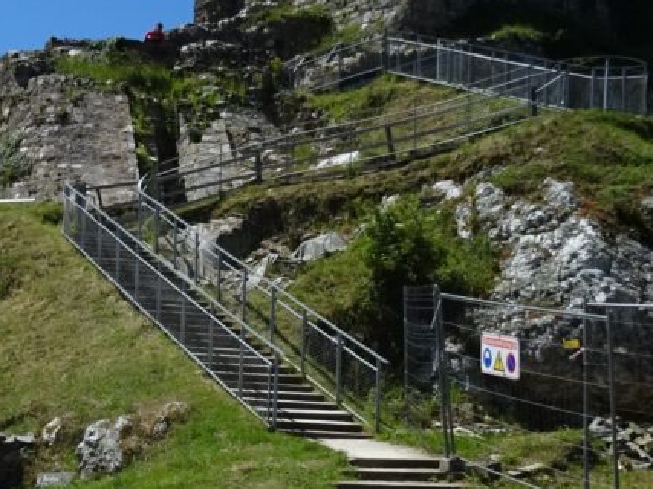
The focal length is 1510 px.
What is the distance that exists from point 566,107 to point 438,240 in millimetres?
5111

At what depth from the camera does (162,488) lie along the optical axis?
16.6 metres

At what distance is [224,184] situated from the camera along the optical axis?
27.1m

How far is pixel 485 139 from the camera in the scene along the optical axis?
24.8 metres

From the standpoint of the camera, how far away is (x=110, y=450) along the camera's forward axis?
18.8 metres

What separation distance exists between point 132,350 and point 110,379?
84 cm

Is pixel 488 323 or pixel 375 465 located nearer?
pixel 375 465

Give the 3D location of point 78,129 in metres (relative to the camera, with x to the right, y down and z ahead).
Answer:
(-5.06, -2.35, 30.56)

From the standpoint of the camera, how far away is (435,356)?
19565 mm

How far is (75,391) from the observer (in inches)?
813

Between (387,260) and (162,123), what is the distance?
11385 mm

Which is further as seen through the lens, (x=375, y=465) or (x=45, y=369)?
(x=45, y=369)

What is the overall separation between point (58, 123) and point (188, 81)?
135 inches

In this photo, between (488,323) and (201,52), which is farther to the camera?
(201,52)

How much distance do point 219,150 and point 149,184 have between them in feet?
8.06

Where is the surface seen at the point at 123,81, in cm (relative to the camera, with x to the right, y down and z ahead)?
(-440, -352, 3242)

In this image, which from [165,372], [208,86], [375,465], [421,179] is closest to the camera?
[375,465]

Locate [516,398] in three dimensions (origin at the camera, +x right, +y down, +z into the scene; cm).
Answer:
(226, 184, 1875)

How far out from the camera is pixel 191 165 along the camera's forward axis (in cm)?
2939

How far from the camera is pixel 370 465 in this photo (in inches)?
661

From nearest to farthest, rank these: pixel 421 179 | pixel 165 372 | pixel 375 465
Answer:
1. pixel 375 465
2. pixel 165 372
3. pixel 421 179

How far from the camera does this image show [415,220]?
21.4 metres

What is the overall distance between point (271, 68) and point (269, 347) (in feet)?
48.2
